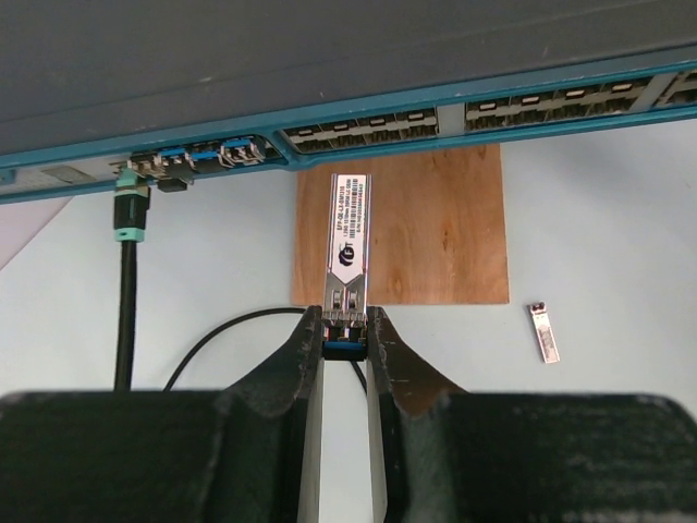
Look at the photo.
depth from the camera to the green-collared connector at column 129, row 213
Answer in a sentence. It's roughly 19.2 cm from the lens.
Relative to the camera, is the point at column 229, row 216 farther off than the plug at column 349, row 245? yes
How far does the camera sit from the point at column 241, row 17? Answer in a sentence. The depth is 16.4 cm.
